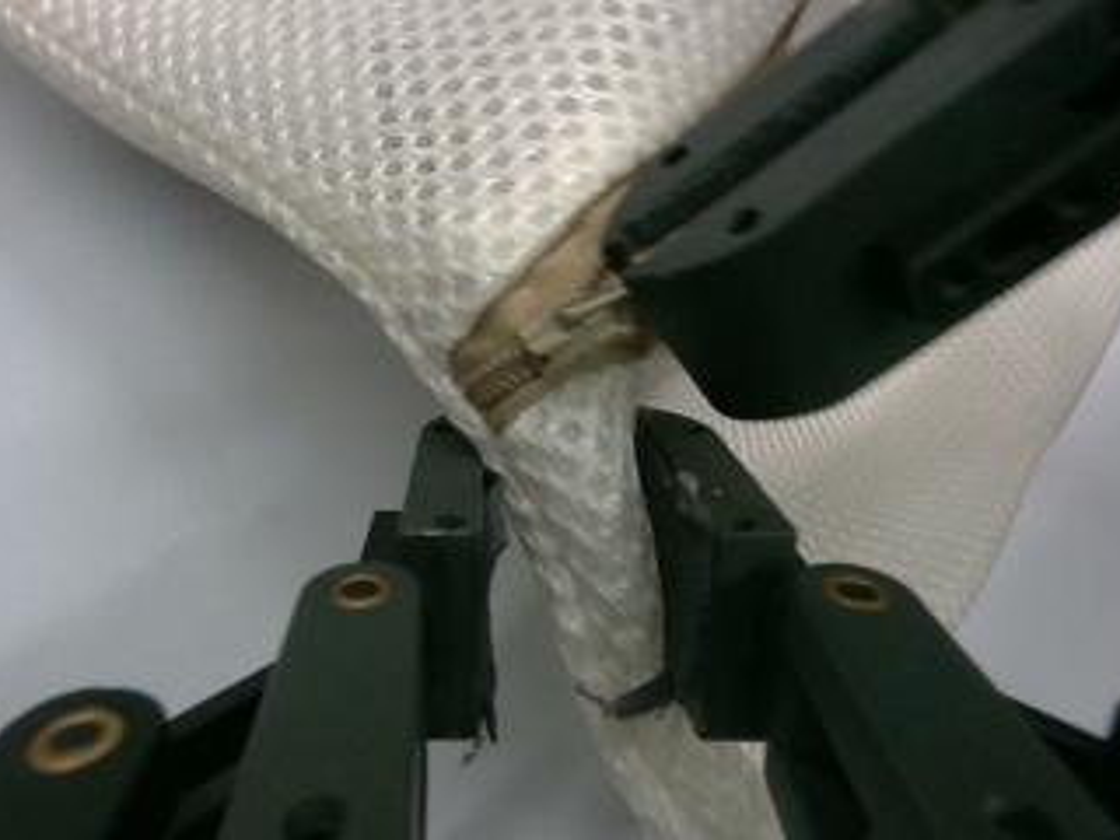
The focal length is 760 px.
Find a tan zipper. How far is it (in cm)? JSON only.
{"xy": [558, 327], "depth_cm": 7.9}
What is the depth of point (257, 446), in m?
0.148
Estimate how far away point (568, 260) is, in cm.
8.0
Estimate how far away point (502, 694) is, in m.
0.127
